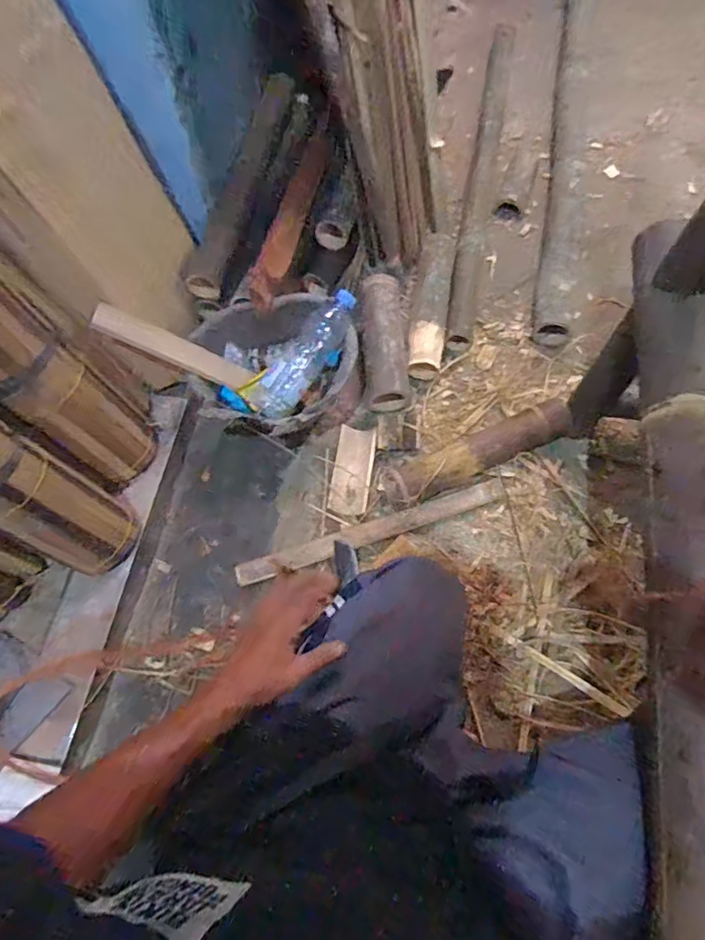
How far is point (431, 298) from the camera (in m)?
1.028
